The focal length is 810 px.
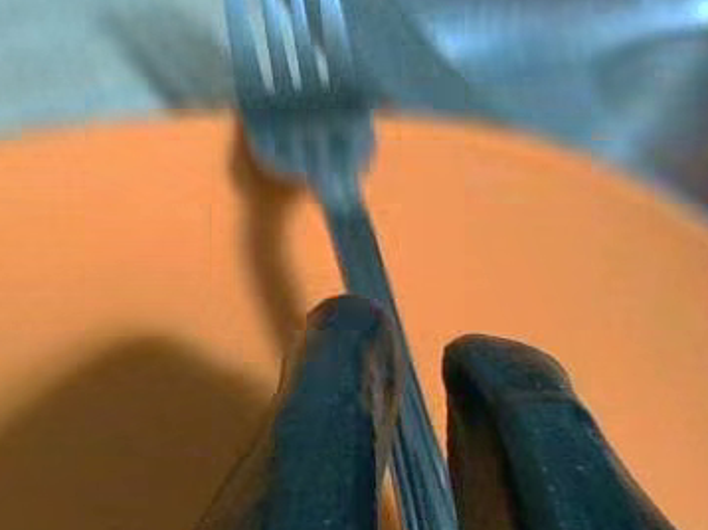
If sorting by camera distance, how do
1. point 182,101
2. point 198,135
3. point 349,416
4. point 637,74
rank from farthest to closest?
point 637,74 → point 182,101 → point 198,135 → point 349,416

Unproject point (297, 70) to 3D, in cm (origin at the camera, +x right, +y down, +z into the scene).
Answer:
(-1.3, -4.4, 18.7)

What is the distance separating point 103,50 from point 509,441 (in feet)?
0.552

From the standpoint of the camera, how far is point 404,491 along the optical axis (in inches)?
4.04

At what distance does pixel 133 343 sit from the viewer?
137 mm

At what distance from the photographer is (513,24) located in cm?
50.4

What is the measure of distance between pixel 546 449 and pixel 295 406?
2.3 cm

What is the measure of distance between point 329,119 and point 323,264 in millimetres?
38

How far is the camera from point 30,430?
12.2 cm

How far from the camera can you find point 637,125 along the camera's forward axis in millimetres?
486

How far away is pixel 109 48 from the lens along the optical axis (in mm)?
206

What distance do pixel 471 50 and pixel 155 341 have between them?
1.302ft

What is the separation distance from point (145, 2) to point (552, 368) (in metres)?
0.174

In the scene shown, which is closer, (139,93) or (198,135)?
(198,135)

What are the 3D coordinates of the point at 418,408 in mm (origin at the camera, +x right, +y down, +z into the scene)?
(9, 20, 108)

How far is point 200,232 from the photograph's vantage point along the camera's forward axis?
0.498ft

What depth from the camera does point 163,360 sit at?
136mm

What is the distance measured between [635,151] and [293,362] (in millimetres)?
431

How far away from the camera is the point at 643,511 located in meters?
0.065

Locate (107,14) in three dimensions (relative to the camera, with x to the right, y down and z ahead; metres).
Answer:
(-0.065, -0.065, 0.214)

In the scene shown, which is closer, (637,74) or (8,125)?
(8,125)

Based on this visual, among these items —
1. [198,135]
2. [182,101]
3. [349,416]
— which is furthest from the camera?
[182,101]

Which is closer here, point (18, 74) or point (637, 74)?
point (18, 74)
